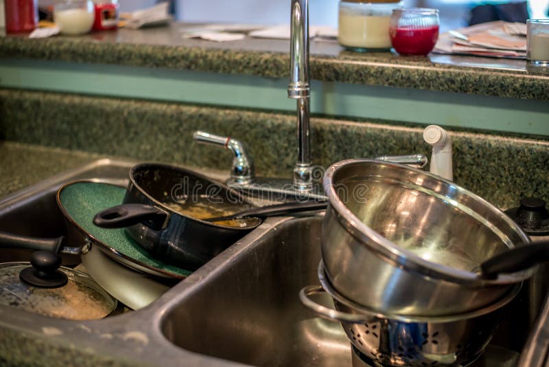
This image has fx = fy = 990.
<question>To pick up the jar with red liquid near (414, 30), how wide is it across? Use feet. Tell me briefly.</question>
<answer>0.3ft, roughly.</answer>
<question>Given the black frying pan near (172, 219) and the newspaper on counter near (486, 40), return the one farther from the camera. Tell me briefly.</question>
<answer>The newspaper on counter, by depth.</answer>
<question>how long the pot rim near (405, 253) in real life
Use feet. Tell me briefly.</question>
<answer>Estimated 0.9ft.</answer>
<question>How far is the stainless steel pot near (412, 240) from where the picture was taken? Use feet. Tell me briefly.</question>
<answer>4.7ft, roughly.</answer>
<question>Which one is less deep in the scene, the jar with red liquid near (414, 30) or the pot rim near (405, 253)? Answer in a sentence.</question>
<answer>The pot rim is closer.</answer>
